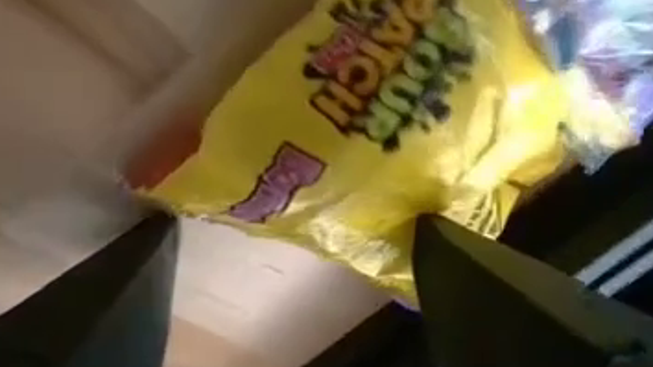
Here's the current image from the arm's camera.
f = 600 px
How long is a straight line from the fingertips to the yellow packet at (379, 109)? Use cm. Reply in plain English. From the fingertips, the distance to the yellow packet at (379, 109) comes to 3.3 centimetres.
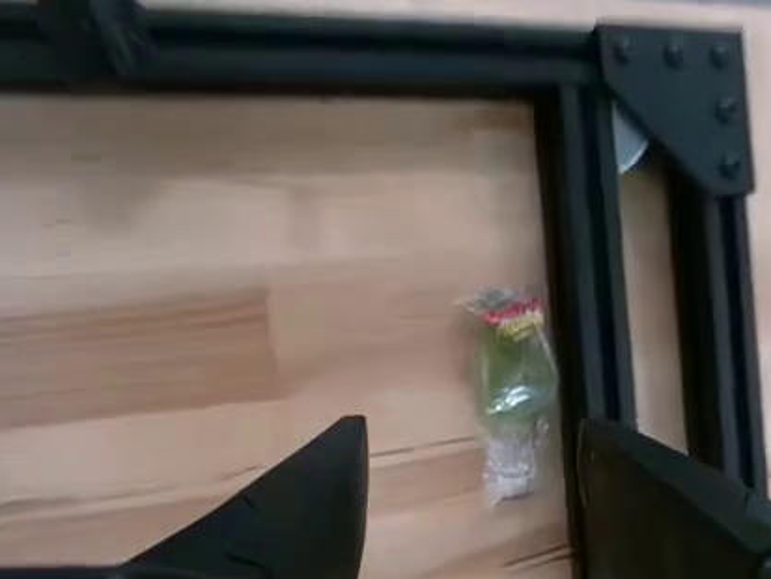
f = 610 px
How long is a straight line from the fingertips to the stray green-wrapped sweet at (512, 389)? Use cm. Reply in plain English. From the fingertips, the distance to the stray green-wrapped sweet at (512, 389) comes to 11.3 centimetres.
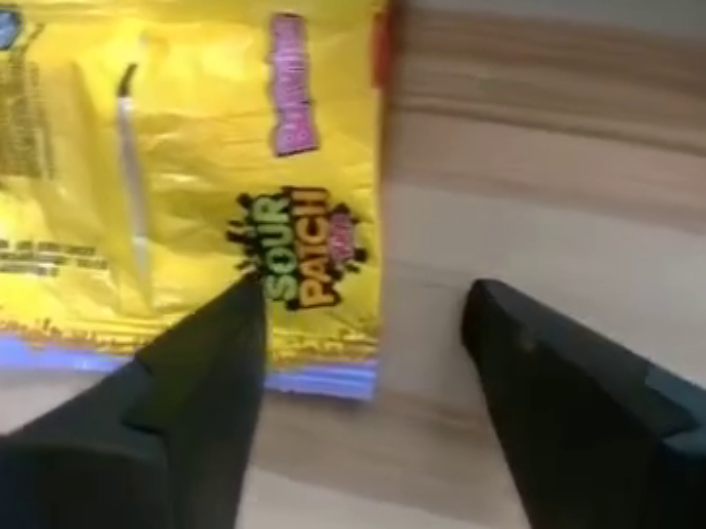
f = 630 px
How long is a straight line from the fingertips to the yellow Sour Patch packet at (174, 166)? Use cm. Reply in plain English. From the fingertips, the distance to the yellow Sour Patch packet at (174, 166) comes to 4.3 centimetres.
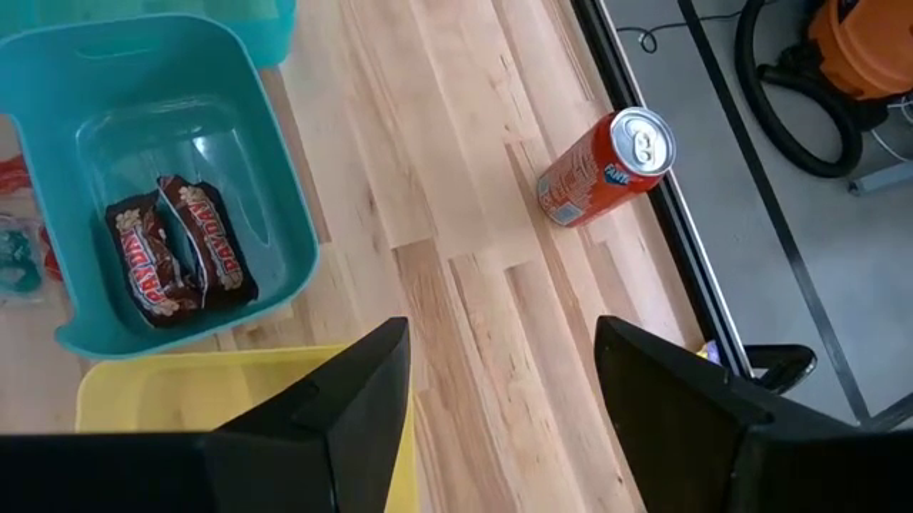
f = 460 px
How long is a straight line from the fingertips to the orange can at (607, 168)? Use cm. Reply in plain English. From the fingertips, the distance to the orange can at (607, 168) comes to 26.1 centimetres.
